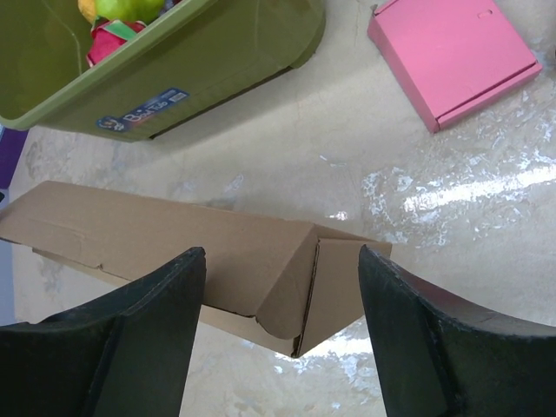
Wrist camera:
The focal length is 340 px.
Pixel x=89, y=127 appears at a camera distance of 39.1 centimetres.
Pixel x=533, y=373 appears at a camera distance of 5.0 centimetres.
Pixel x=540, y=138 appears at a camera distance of 27.3 centimetres.
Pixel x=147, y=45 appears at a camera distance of 26.4 centimetres.
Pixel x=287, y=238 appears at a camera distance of 16.5 centimetres.
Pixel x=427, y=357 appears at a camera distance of 7.7 centimetres.
